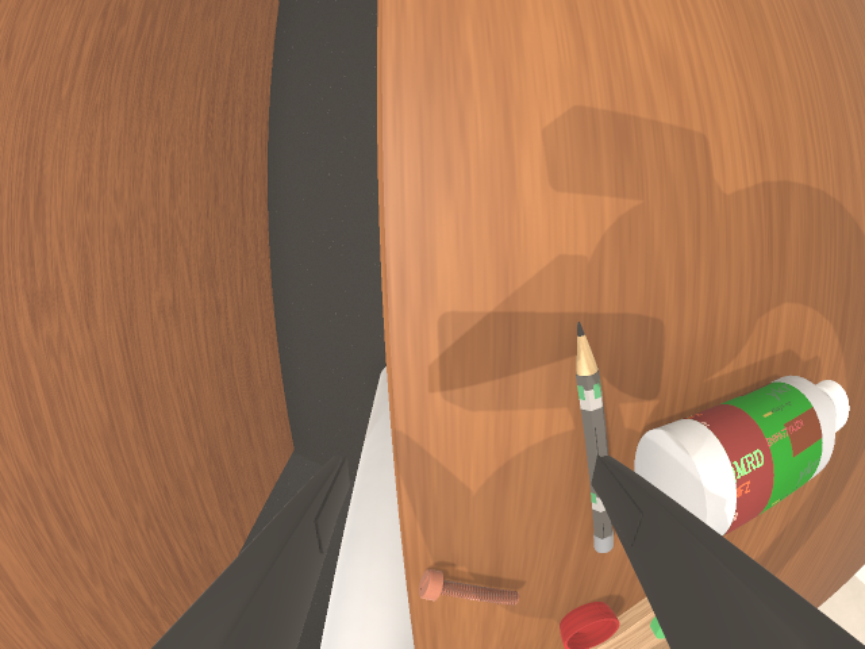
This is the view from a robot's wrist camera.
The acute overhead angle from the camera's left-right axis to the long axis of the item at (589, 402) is 74°.
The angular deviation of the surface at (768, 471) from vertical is 65°.
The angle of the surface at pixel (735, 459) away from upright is 42°.
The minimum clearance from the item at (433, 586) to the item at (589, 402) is 1.7 inches.
